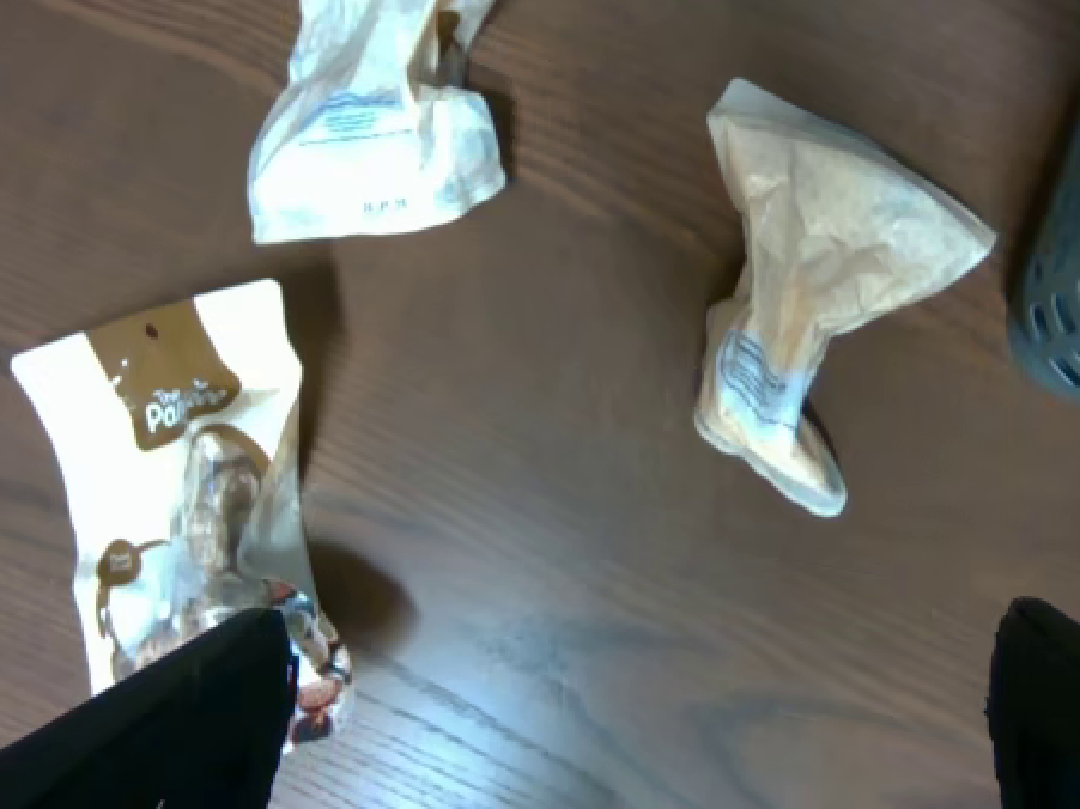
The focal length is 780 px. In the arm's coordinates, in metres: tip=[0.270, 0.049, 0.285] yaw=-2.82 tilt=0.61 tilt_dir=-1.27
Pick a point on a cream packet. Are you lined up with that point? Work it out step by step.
Cream packet: at (377, 154)
Where the gripper would land, going straight down: (579, 539)
Error right in the image ≈ -0.098 m
Error up in the image ≈ 0.178 m
Image right, in the arm's axes = (cos(yaw), sin(yaw)) = (cos(-2.82), sin(-2.82)) = (-0.949, -0.316)
Image up, in the arm's axes = (-sin(yaw), cos(yaw)) = (0.316, -0.949)
Move = error right × image right + error up × image up = -0.098 × (-0.949, -0.316) + 0.178 × (0.316, -0.949) = (0.149, -0.138) m
Target = tip + move = (0.270, 0.049) + (0.149, -0.138) = (0.419, -0.089) m
Distance to move = √(0.149² + (-0.138)²) = 0.203 m
Lined up (within 0.02 m)? 0.203 ≥ 0.02, so no
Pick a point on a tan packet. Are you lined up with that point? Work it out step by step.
Tan packet: at (164, 391)
Where the gripper would land, going straight down: (579, 539)
Error right in the image ≈ -0.205 m
Error up in the image ≈ 0.069 m
Image right, in the arm's axes = (cos(yaw), sin(yaw)) = (cos(-2.82), sin(-2.82)) = (-0.949, -0.316)
Image up, in the arm's axes = (-sin(yaw), cos(yaw)) = (0.316, -0.949)
Move = error right × image right + error up × image up = -0.205 × (-0.949, -0.316) + 0.069 × (0.316, -0.949) = (0.216, -0.001) m
Target = tip + move = (0.270, 0.049) + (0.216, -0.001) = (0.486, 0.048) m
Distance to move = √(0.216² + (-0.001)²) = 0.216 m
Lined up (within 0.02 m)? 0.216 ≥ 0.02, so no
